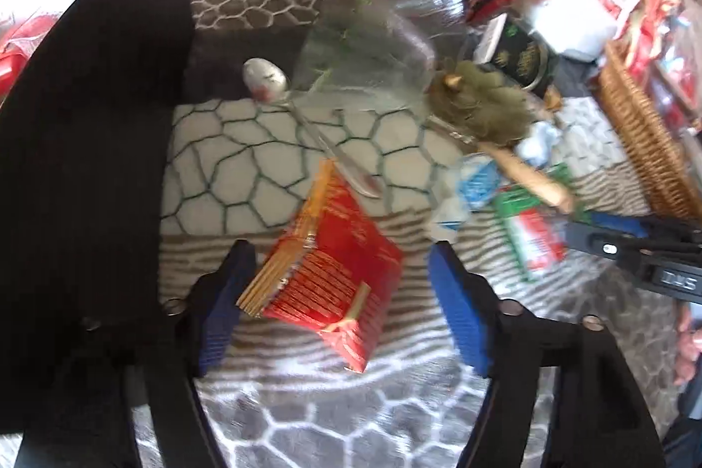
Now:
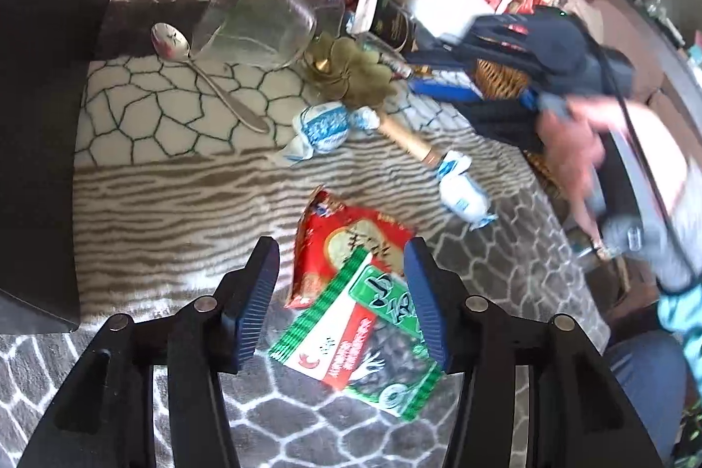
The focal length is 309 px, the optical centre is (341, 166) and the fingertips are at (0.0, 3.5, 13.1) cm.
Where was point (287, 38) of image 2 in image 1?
[403, 79]
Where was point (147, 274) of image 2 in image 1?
[237, 357]
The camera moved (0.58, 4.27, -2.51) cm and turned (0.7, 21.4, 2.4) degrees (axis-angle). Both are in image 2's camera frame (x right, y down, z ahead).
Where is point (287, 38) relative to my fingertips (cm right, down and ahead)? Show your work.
In image 1: (403, 79)
Lens distortion: too large to triangulate
Depth by eye ≈ 20.6 cm
Right of the camera ≈ -3.9 cm
Down from the camera ≈ -9.2 cm
Offset = (right, down, depth) - fingertips = (-3.9, -9.2, 20.6) - (0.0, 3.5, 13.1) = (-3.9, -12.7, 7.5) cm
Between the fingers? no
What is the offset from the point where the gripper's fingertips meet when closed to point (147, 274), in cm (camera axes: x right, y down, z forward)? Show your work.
In image 1: (237, 357)
Lens distortion: too large to triangulate
Depth by eye ≈ 11.8 cm
Right of the camera ≈ -9.1 cm
Down from the camera ≈ 5.1 cm
Offset = (right, down, depth) - fingertips = (-9.1, 5.1, 11.8) - (0.0, 3.5, 13.1) = (-9.1, 1.6, -1.3) cm
Between the fingers? no
